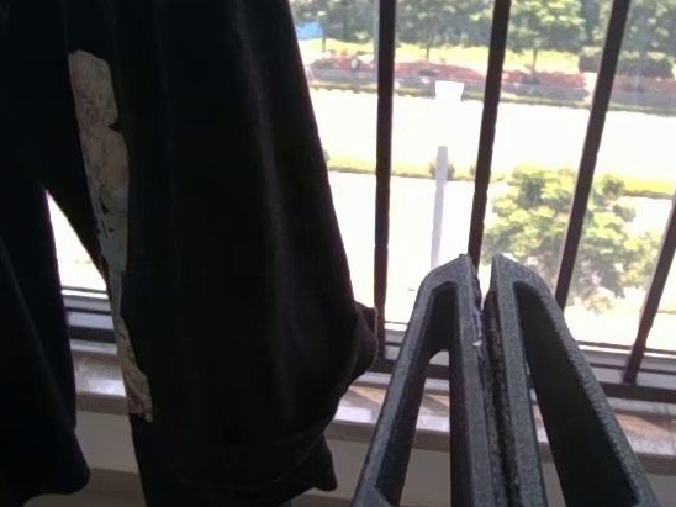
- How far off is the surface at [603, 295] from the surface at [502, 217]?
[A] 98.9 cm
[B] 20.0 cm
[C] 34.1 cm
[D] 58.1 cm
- [B]
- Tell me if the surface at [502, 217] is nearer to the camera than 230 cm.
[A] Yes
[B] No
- [A]
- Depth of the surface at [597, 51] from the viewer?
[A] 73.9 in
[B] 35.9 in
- [B]
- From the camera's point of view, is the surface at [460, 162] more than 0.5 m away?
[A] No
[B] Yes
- [B]
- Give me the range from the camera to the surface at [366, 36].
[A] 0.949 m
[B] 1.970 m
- [A]
